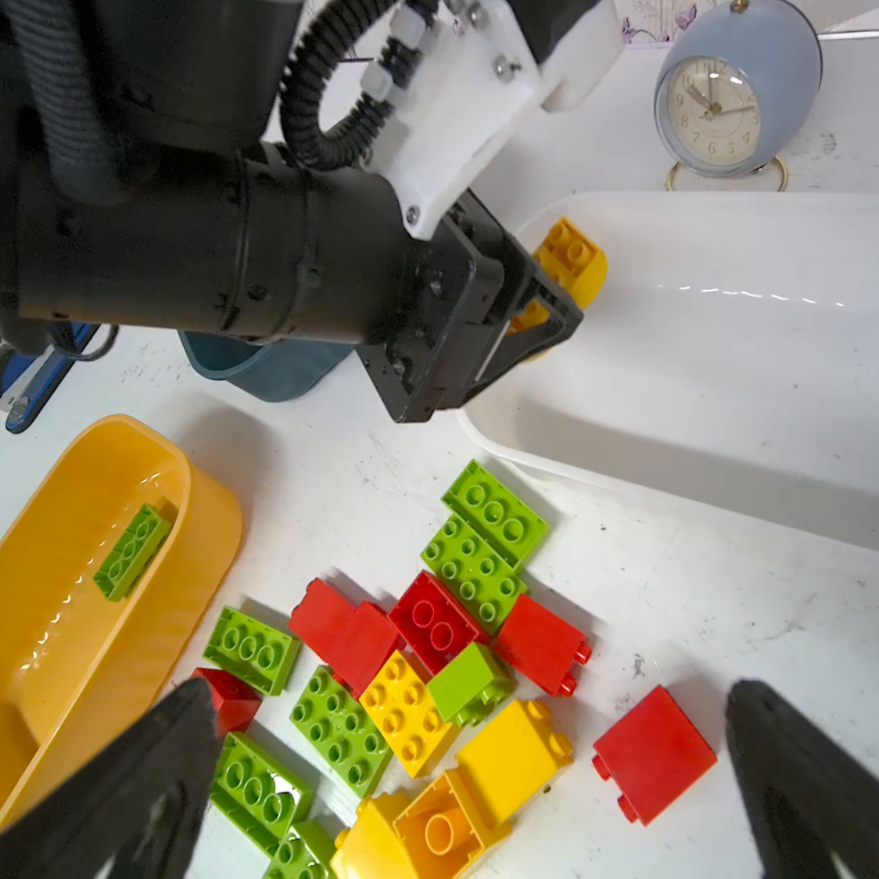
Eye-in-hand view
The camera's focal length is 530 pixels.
### Please say which is farther from the gripper's fingertips: the green brick at (x=249, y=649) or the red lego at (x=656, y=753).
the green brick

### With respect to the yellow brick at (x=515, y=753), is the green brick at (x=249, y=649) on the right or the left as seen in the photo?
left

